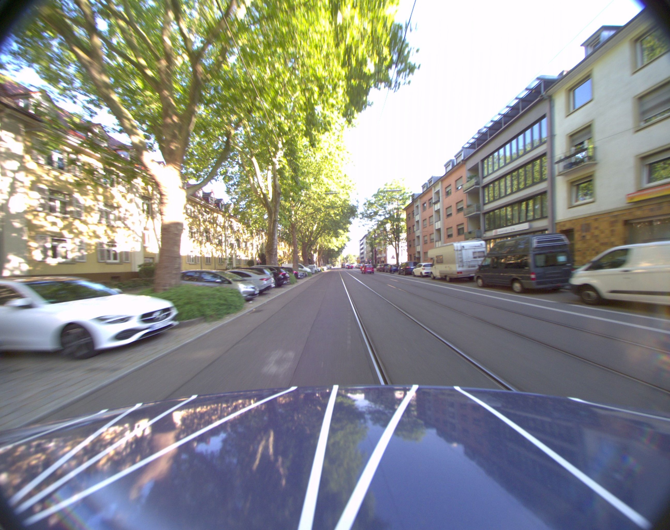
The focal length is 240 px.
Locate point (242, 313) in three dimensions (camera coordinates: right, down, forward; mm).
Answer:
(-3515, 1722, 8842)

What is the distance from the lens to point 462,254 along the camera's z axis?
1647cm

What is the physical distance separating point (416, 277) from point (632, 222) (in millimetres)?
14441

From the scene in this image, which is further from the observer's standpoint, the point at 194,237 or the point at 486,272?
the point at 194,237

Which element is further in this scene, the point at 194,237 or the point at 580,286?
the point at 194,237

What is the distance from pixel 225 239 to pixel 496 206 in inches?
1422

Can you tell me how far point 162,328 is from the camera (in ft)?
16.8

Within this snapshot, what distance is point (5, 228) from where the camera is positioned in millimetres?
12288

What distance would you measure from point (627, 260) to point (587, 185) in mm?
14864

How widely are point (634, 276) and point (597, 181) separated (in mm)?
11663

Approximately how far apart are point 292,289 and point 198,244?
19.6 metres

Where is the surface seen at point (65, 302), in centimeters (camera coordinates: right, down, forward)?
(-640, 81, 556)

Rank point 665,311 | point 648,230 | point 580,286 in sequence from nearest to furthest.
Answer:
point 665,311
point 580,286
point 648,230

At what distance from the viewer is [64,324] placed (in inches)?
162

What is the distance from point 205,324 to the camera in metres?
6.73

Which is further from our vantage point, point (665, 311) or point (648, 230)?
point (648, 230)

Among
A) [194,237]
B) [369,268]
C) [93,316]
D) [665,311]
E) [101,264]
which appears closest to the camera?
[93,316]

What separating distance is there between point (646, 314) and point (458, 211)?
26.4 meters

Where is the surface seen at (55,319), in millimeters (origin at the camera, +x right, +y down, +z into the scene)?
(-4954, 913, 4152)

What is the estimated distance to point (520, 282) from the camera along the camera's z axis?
1108 centimetres

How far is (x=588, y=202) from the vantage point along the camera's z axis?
14.6 metres

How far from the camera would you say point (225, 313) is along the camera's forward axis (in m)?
7.93

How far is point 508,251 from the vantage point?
11.8 m
